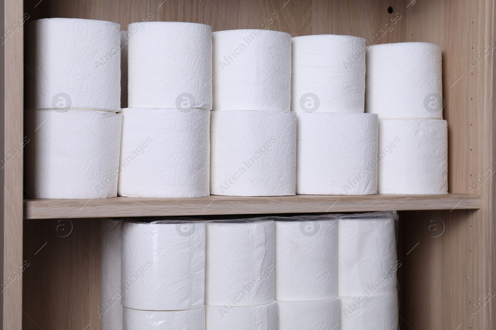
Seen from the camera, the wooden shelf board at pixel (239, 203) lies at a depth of 32.8 inches.
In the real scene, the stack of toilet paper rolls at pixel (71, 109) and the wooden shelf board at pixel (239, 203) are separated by 8.7 inches, point to point.
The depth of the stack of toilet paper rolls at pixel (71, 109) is 31.9 inches.
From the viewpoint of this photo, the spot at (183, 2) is 38.7 inches away.
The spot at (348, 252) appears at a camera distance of 35.3 inches.
